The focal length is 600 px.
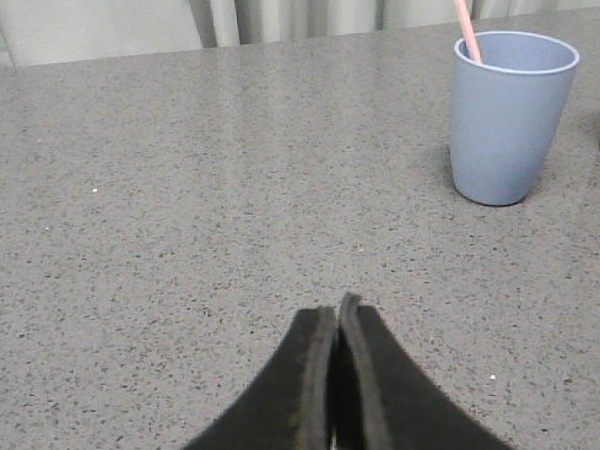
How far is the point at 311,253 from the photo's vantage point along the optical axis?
0.38m

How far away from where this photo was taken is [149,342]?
1.070 feet

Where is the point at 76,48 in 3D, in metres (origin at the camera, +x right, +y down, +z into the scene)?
(-0.238, -0.189, 0.658)

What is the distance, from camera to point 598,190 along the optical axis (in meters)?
0.43

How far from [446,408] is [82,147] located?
476 millimetres

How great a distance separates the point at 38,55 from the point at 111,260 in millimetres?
374

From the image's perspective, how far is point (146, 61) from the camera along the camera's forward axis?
658 mm

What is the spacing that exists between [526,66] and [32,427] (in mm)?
369

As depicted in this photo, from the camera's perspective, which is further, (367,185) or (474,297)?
(367,185)

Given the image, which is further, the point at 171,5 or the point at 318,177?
the point at 171,5

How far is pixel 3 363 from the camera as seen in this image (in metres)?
0.32

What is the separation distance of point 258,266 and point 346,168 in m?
0.13

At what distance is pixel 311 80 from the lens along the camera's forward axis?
617mm

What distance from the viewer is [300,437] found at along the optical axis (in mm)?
74

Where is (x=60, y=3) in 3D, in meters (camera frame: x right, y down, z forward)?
(-0.244, -0.228, 0.630)

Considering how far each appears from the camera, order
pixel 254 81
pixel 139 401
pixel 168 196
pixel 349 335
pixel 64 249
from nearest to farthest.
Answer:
pixel 349 335
pixel 139 401
pixel 64 249
pixel 168 196
pixel 254 81

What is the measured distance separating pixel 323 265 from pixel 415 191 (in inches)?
4.25

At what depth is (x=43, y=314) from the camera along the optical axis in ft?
1.14

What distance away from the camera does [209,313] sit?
0.34 metres

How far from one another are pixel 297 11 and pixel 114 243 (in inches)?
17.54

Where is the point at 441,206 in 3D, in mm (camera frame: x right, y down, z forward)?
(100, -13, 423)

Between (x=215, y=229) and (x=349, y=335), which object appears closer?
(x=349, y=335)

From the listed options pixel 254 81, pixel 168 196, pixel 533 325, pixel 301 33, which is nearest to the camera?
pixel 533 325
